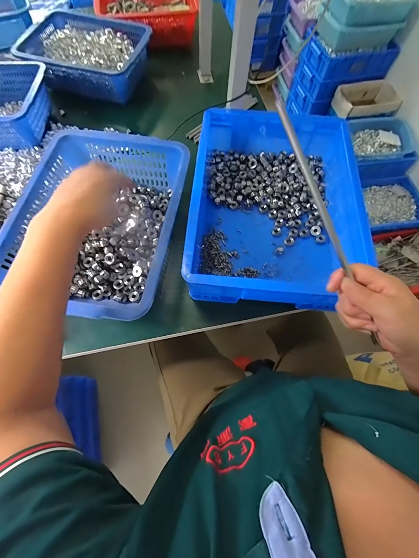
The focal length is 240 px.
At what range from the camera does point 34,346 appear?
23.1 cm

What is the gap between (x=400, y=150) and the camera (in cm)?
136.1

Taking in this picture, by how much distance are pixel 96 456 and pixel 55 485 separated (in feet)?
3.23

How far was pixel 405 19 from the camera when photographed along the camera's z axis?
1.36 metres

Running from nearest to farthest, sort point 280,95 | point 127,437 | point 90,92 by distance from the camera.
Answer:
point 90,92
point 127,437
point 280,95

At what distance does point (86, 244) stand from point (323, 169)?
0.56 m

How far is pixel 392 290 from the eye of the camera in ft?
0.87

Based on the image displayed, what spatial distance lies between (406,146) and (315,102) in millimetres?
584

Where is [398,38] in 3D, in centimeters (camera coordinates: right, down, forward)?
(113.6, -144.8, 145.2)

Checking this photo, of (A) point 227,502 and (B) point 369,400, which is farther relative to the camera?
(B) point 369,400

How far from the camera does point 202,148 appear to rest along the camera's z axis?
0.48 metres

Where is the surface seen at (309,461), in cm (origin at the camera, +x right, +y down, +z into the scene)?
(7.4, 13.4, 17.7)

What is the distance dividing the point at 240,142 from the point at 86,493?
2.132 ft

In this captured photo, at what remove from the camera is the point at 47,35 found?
677mm

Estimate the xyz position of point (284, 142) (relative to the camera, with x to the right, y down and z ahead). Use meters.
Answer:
(0.178, -0.325, 0.576)

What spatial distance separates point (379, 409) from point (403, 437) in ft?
0.14

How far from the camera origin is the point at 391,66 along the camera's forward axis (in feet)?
5.06

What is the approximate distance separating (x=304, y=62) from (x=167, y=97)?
4.409 ft

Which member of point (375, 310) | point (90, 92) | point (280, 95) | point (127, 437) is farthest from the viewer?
point (280, 95)

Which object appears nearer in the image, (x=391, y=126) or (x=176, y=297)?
(x=176, y=297)

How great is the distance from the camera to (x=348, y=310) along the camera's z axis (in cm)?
28.8

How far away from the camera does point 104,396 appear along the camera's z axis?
3.761 feet

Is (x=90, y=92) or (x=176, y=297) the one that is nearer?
(x=176, y=297)
